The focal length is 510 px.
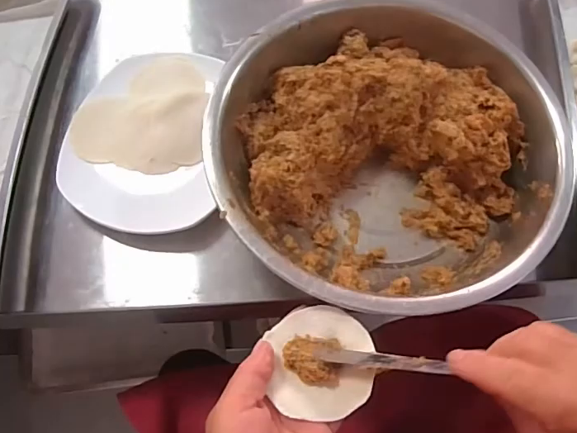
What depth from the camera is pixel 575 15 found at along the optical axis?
50.9 centimetres

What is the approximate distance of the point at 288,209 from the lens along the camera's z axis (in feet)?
1.314

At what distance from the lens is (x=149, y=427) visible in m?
0.442

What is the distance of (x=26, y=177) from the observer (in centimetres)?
47.1

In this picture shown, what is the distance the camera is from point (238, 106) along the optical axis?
15.36 inches

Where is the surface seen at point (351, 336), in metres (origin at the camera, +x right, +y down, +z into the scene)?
(0.038, 0.074, 0.305)

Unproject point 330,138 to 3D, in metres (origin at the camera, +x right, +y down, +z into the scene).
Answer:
(0.031, -0.061, 0.391)

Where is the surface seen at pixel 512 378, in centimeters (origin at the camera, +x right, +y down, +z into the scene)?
(11.1, 8.1, 22.8)

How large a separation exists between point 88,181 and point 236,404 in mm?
254

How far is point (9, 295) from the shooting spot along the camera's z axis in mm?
436

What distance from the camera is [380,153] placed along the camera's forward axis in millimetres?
437

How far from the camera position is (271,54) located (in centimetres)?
40.7

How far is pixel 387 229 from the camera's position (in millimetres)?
413
